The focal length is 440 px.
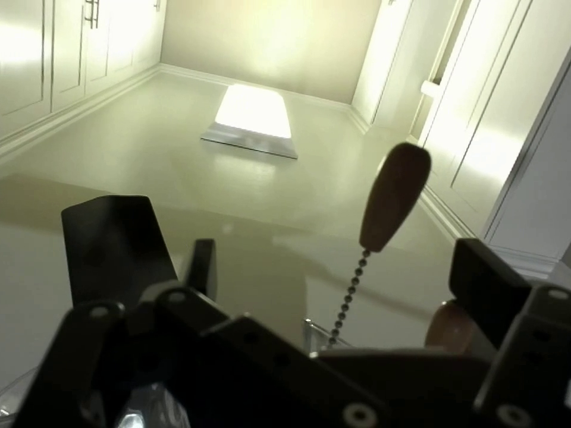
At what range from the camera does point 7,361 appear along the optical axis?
75.3 cm

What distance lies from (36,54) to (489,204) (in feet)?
6.015

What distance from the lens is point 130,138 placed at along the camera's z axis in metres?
2.063

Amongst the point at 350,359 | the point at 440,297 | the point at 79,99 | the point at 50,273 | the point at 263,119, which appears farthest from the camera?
the point at 263,119

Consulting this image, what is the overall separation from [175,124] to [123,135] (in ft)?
1.433

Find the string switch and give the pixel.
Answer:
(348,298)

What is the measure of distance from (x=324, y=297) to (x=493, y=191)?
0.855m

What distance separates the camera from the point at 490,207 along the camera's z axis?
1.668 m

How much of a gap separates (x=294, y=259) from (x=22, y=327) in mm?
773

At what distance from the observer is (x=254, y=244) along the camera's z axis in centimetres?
139.7

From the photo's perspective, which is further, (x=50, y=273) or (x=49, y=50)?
(x=49, y=50)

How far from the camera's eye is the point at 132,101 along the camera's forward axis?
2.680 metres

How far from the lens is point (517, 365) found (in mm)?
87

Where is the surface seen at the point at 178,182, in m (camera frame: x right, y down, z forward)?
(-0.428, -0.128, 1.719)

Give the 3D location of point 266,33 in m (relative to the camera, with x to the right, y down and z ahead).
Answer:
(-0.170, -1.597, 3.858)

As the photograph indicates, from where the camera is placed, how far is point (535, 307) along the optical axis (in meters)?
0.117

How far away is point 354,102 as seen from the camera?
159.72 inches
